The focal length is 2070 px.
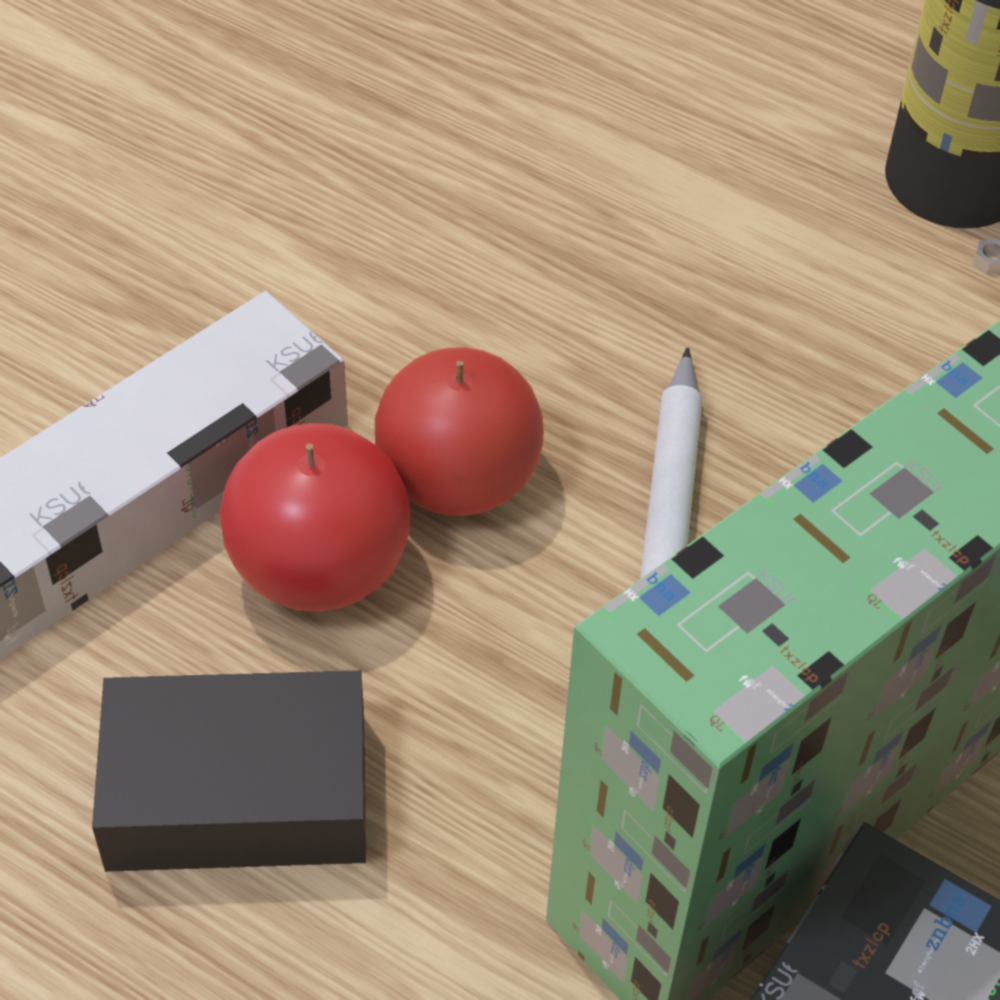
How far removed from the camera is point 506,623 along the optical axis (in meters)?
0.742

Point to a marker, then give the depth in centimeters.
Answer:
[673,468], 76.6 centimeters

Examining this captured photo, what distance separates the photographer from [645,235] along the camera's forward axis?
85.7cm

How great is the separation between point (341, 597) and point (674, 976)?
18.3 cm

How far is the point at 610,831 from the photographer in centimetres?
58.8

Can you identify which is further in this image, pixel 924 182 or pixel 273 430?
pixel 924 182

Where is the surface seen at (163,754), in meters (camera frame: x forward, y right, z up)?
(0.672, -0.109, -0.083)

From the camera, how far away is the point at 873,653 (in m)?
0.534

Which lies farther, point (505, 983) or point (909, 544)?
point (505, 983)

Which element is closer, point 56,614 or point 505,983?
point 505,983

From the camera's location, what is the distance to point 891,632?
0.533 meters

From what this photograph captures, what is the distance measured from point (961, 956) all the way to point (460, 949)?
0.163 m

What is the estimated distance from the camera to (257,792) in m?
0.664

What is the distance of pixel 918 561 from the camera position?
0.546m

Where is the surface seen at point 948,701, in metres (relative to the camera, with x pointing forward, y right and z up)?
(0.620, 0.134, -0.060)

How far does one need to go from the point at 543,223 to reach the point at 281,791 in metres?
0.299

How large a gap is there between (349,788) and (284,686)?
0.146 feet

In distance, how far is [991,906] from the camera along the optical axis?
0.607m
